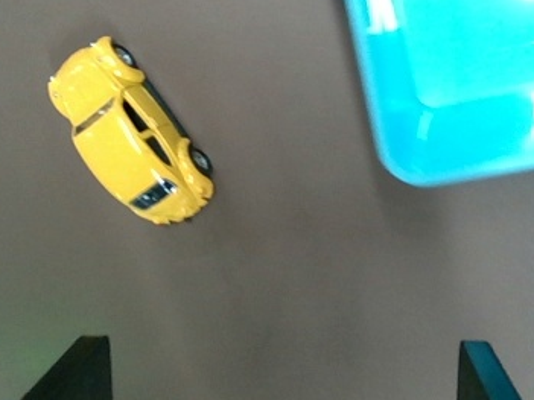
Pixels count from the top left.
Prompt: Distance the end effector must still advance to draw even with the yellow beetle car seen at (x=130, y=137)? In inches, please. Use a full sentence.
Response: The gripper's remaining advance to be level with the yellow beetle car seen at (x=130, y=137) is 5.4 in.

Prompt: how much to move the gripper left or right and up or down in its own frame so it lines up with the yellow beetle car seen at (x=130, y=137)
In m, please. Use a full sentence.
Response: The alignment correction needed for the yellow beetle car seen at (x=130, y=137) in the gripper's frame is 0.087 m left and 0.057 m up.

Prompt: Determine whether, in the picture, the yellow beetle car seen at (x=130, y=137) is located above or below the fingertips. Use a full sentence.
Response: The yellow beetle car seen at (x=130, y=137) appears above the fingertips in the picture.

